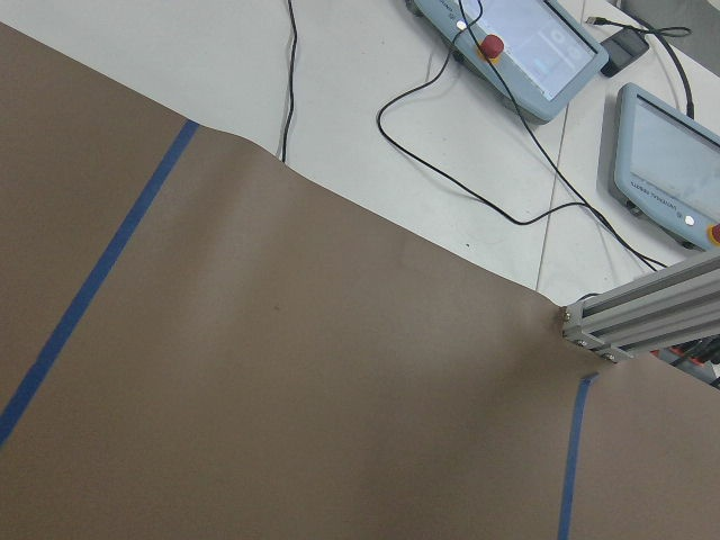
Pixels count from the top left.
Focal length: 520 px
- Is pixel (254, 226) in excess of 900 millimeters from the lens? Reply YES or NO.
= NO.
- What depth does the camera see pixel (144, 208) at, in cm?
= 38.2
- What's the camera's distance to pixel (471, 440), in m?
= 0.413
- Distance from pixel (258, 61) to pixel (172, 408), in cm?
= 42.0
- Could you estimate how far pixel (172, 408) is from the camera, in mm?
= 343
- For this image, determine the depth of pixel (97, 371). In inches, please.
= 13.2
